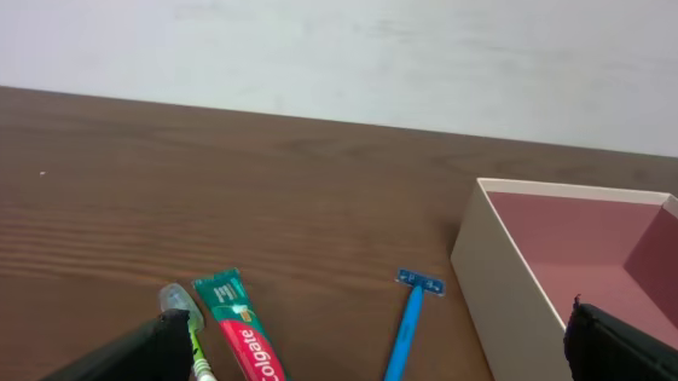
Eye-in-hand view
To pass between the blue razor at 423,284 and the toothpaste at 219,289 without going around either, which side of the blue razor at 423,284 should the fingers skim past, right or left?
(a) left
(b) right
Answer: a
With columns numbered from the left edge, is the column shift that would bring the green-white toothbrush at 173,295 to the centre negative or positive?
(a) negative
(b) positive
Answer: b
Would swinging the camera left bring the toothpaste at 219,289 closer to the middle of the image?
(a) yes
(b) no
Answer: a
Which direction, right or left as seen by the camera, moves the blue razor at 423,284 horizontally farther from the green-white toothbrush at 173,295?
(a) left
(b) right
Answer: b
